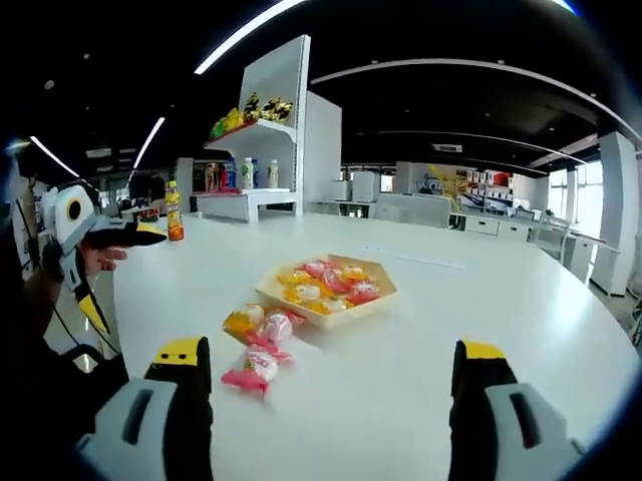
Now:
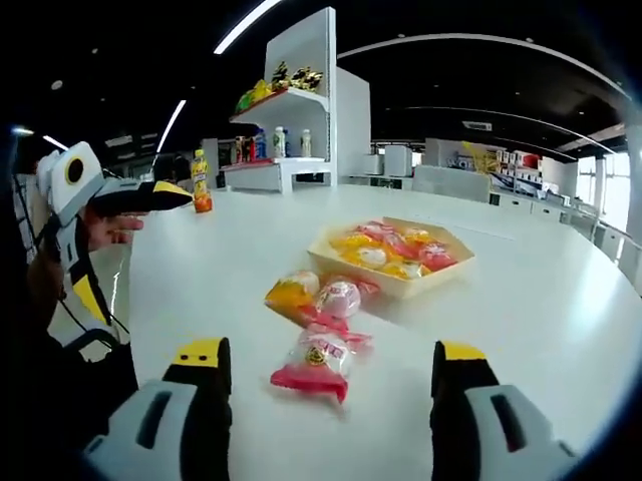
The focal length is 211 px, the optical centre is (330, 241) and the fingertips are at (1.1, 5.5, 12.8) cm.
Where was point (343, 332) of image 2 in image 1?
[273, 350]
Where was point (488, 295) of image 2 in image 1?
[410, 325]
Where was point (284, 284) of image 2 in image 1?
[235, 315]
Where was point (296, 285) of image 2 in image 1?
[243, 316]
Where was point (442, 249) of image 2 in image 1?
[370, 285]
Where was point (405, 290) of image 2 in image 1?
[325, 322]
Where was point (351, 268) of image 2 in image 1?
[285, 303]
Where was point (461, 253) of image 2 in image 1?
[386, 288]
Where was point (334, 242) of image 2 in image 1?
[282, 277]
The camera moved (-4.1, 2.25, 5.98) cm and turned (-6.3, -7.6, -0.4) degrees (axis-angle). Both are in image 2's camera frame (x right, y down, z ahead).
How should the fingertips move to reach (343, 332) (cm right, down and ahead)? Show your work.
In image 1: (273, 350)
Lens distortion: too large to triangulate
Depth by eye ≈ 14.2 cm
Right of the camera ≈ 0.9 cm
Down from the camera ≈ 6.5 cm
From the fingertips = (right, down, depth) − fingertips = (0.9, 6.5, 14.2) − (1.1, 5.5, 12.8) = (-0.2, 1.0, 1.4) cm
Between the fingers? maybe
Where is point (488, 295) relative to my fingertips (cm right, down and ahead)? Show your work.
In image 1: (410, 325)
Lens distortion: too large to triangulate
Depth by eye ≈ 18.4 cm
Right of the camera ≈ 17.8 cm
Down from the camera ≈ 6.1 cm
From the fingertips = (right, down, depth) − fingertips = (17.8, 6.1, 18.4) − (1.1, 5.5, 12.8) = (16.7, 0.6, 5.6) cm
Between the fingers? no
